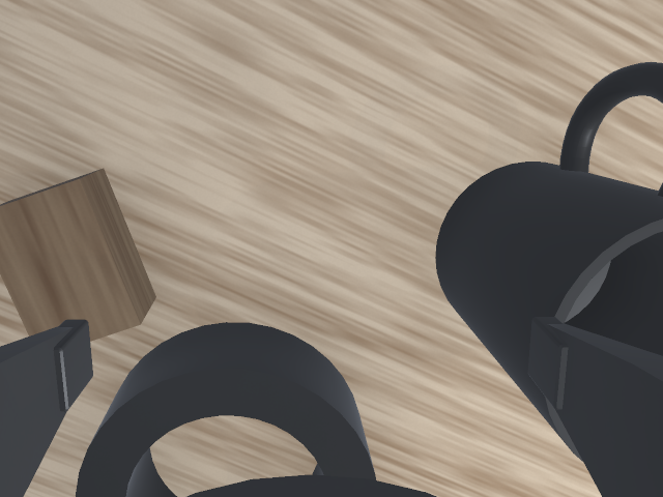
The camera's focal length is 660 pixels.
* **the mug near [584, 221] observed depth:** 181 mm
* **the block near [68, 257] distance to camera:** 231 mm
* **farther object (pixel [584, 206] | pixel [224, 4]):** pixel [224, 4]
